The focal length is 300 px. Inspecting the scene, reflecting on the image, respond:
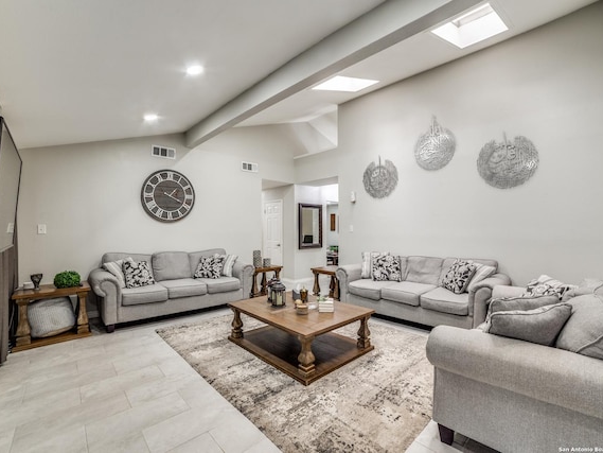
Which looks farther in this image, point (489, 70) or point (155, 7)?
point (489, 70)

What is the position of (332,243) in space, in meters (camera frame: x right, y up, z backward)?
(1.14, -0.62, -10.88)

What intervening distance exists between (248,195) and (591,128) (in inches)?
199

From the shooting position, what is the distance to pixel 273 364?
2.65 meters

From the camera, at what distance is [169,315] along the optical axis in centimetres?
417

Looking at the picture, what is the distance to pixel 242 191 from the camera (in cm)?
592

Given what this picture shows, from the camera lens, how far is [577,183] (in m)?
3.11

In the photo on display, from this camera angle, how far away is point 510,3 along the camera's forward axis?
9.47 feet

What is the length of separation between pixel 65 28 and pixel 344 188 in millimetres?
4399

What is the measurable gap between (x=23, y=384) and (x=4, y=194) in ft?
5.23

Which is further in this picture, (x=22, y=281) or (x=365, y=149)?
(x=365, y=149)

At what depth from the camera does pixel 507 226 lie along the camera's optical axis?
11.7 feet

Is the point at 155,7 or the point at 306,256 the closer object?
the point at 155,7

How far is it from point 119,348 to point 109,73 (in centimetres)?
256

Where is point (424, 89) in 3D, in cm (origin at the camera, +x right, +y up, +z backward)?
(181, 200, -434)

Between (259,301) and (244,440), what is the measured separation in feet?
5.52

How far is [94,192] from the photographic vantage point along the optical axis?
4.34m

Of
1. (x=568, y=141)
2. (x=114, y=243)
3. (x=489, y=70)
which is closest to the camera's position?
(x=568, y=141)

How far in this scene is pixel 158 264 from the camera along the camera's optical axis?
4562 millimetres

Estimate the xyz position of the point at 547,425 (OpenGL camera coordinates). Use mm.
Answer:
(1123, -909, -1332)

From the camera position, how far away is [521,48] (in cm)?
346

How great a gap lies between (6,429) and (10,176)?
1.58 metres

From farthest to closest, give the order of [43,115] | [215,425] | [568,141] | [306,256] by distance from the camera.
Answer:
[306,256] → [568,141] → [43,115] → [215,425]
